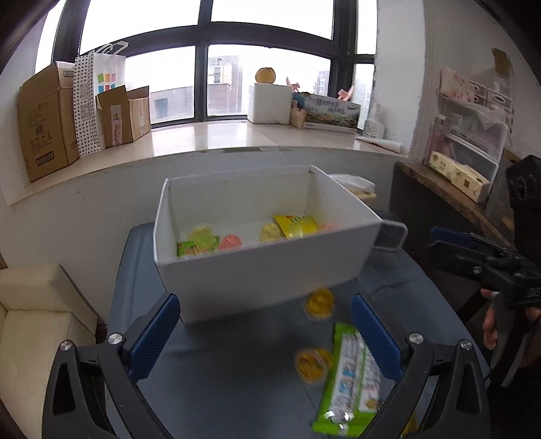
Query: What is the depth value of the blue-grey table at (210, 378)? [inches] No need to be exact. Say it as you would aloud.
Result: Seven inches.
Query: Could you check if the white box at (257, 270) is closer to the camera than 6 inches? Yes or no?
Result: No.
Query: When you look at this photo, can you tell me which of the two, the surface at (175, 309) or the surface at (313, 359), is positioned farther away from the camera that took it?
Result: The surface at (313, 359).
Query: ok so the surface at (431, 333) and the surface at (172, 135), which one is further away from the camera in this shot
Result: The surface at (172, 135).
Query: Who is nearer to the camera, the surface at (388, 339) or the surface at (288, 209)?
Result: The surface at (388, 339).
